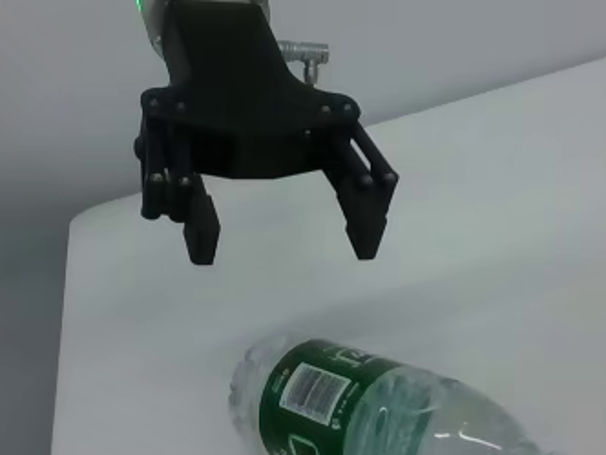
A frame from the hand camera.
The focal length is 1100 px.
What depth does the camera see the spot at (559, 448) at? Roughly is fine.
Answer:
It's 478 mm away.
Less than 1000 mm from the camera: is that where the spot at (564, 112) is?
Answer:
yep
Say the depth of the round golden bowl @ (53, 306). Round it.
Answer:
I can't spot any round golden bowl.
Where in the image can you see the bottle?
Answer:
(402, 439)
